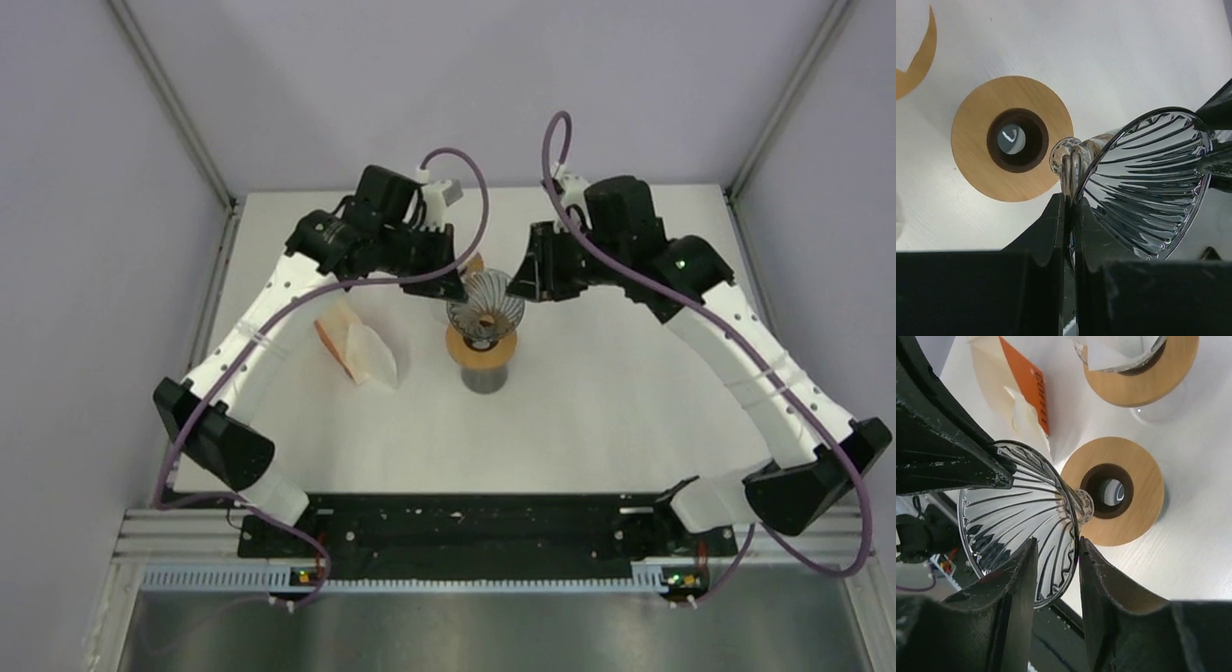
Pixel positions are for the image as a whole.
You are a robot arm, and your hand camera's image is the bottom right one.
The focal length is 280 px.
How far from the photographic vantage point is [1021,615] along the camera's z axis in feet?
0.272

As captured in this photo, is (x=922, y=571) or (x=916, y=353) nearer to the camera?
(x=916, y=353)

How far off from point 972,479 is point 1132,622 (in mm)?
163

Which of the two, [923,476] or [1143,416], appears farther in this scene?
[1143,416]

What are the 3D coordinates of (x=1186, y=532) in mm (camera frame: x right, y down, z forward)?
(176, 42, 390)

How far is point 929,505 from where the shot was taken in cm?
64.6

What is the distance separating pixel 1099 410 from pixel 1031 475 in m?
0.300

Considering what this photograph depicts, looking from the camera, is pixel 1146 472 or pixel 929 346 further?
pixel 929 346

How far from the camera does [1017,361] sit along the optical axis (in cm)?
42.7

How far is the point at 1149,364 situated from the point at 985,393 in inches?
10.27

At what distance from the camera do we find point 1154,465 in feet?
0.905

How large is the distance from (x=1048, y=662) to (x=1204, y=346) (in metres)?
0.567

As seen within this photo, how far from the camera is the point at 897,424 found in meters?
0.144

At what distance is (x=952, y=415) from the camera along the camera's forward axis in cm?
15.9

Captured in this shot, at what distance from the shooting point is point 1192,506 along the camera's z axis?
0.387 m

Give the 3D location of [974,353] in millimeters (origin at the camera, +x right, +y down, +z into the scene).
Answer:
(-134, -226, 410)

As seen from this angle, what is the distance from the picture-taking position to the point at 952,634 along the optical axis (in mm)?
39
